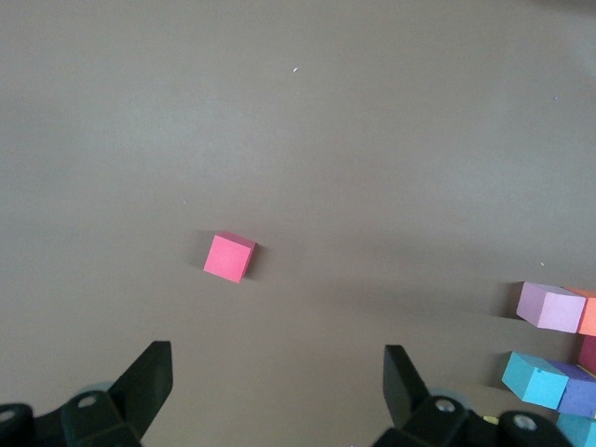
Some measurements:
Depth reading at pixel 475,82?
=> approx. 57.7 centimeters
Depth reading at pixel 306,265?
=> approx. 61.6 centimeters
Depth reading at pixel 149,338?
=> approx. 63.3 centimeters
Depth reading at pixel 200,201?
=> approx. 60.4 centimeters
Depth reading at pixel 34,408?
=> approx. 65.1 centimeters
Depth reading at pixel 507,361?
=> approx. 63.5 centimeters
